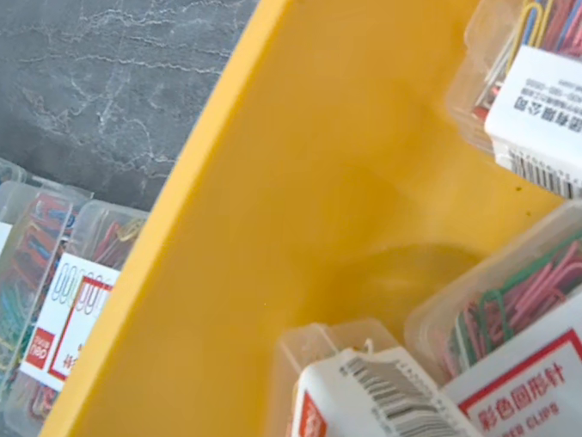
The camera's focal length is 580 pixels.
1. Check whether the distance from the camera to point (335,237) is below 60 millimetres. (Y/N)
N
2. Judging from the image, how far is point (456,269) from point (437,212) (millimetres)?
approx. 15 millimetres
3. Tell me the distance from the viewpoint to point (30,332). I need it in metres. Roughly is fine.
approx. 0.22 metres
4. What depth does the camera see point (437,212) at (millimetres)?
approx. 146 millimetres
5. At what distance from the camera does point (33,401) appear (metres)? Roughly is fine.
approx. 0.21 metres
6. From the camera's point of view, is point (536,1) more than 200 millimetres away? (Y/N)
N
